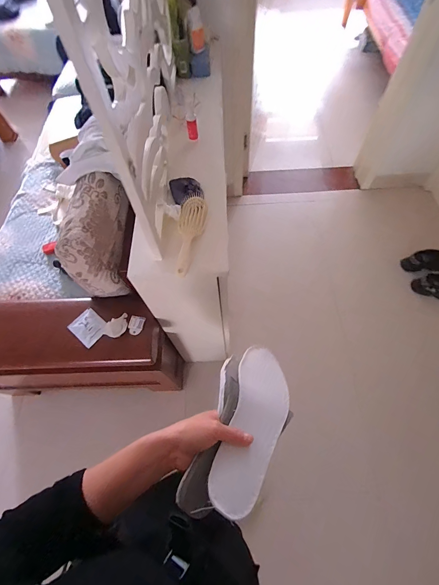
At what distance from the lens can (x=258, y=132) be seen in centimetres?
200.2

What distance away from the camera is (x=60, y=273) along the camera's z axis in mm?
1173

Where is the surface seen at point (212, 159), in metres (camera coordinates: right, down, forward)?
(-0.022, -0.412, 0.883)

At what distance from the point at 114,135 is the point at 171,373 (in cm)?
114.0

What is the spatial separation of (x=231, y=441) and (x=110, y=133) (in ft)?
1.525

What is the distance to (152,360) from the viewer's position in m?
0.880

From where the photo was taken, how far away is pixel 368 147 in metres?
1.891

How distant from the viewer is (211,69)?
110.7 centimetres

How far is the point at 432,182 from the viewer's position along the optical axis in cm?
182.0

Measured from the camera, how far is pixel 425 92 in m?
1.564

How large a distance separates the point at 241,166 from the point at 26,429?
75.56 inches

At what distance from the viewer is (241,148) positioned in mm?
1775

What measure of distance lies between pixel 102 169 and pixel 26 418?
1.295m

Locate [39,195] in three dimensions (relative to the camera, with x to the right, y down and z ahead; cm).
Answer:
(-91.6, -48.9, 144.2)

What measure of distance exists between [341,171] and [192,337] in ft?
5.589

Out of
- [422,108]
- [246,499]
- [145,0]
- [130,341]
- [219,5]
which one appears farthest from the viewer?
[422,108]

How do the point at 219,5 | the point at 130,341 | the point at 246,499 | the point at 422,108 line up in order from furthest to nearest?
the point at 422,108 → the point at 219,5 → the point at 130,341 → the point at 246,499

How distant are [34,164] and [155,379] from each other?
1340mm

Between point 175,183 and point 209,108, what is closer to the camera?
point 175,183

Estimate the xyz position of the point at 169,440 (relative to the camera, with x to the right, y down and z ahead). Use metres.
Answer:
(-0.063, 0.186, 0.350)

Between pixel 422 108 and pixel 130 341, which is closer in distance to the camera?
pixel 130 341

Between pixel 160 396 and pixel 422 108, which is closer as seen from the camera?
pixel 160 396

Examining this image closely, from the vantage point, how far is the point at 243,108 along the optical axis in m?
1.570
